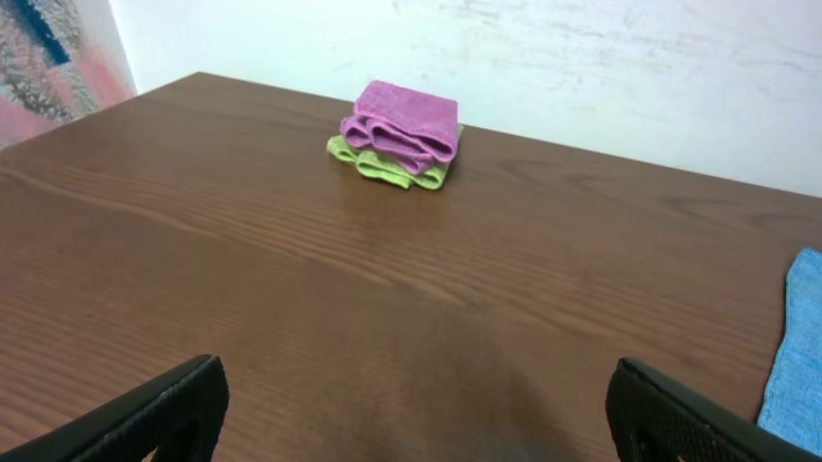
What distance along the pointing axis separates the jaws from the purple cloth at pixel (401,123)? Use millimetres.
Something like 361 millimetres.
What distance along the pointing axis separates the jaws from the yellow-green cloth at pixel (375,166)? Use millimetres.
Something like 357 millimetres.
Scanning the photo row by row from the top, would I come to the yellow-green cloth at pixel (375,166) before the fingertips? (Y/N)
Y.
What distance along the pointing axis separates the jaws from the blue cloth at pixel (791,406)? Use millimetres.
Something like 129 millimetres.
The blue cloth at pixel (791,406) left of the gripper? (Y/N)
N
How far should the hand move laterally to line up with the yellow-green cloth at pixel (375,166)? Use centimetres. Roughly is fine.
I'd say 4 centimetres to the left.
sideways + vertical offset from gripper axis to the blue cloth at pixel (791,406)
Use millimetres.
It's 256 millimetres to the right and 158 millimetres down in the gripper's frame.
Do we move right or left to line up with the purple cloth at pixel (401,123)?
Hmm, left.
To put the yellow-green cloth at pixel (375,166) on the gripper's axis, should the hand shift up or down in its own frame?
It's down in the gripper's frame.
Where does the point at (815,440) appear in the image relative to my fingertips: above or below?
The point at (815,440) appears below the fingertips in the image.
